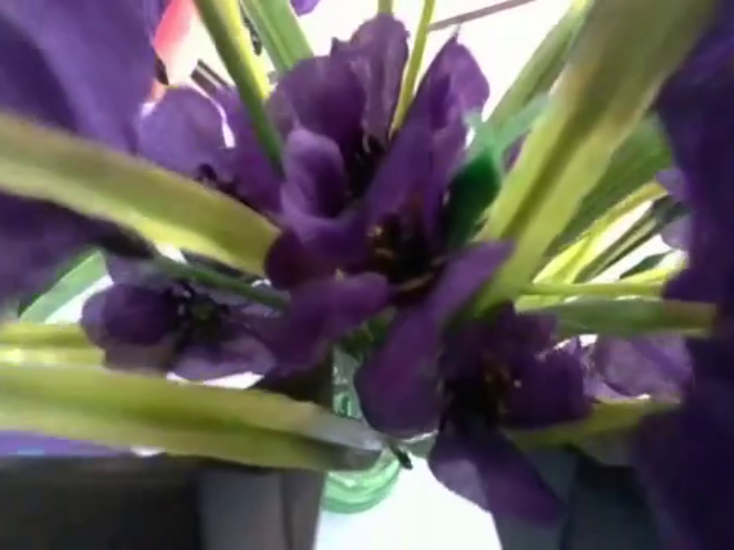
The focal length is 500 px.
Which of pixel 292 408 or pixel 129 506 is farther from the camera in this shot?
pixel 292 408

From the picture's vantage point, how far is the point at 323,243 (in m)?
0.088

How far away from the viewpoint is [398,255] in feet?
0.301

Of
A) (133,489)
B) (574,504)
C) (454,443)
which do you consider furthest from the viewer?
(454,443)

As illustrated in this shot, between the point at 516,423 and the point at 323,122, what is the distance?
62mm

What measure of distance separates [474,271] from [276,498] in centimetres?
4.7

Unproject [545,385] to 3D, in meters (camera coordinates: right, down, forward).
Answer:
(0.027, 0.017, 0.075)

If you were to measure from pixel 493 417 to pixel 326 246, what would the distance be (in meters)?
0.040

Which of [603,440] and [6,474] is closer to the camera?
[6,474]

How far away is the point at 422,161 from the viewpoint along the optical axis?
0.089m

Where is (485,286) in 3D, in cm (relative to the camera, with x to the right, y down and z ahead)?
(2.0, 0.2, 8.4)

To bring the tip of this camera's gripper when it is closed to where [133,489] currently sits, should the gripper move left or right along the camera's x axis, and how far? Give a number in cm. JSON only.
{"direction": "left", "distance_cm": 2.6}

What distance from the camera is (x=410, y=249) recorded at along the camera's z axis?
9.2 centimetres

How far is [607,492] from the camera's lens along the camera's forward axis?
0.053m

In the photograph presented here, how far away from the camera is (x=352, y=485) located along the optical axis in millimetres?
273

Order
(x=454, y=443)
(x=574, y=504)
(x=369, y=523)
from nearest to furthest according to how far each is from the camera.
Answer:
1. (x=574, y=504)
2. (x=454, y=443)
3. (x=369, y=523)

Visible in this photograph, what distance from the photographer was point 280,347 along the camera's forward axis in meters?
0.086

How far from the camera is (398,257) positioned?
9.2cm

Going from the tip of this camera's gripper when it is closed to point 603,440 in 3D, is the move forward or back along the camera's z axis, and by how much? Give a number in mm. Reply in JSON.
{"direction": "back", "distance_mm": 48}

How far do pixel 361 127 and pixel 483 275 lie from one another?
1.42 inches

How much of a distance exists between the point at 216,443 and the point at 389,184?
0.171 feet

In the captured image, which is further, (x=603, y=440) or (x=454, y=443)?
(x=454, y=443)

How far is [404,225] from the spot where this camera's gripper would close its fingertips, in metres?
0.033

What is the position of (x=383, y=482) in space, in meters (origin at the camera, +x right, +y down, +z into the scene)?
(0.009, 0.116, 0.279)

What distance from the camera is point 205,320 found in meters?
0.094

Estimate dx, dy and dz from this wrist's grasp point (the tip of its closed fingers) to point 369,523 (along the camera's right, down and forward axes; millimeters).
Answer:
(-8, 149, 225)

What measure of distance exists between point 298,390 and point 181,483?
0.140ft
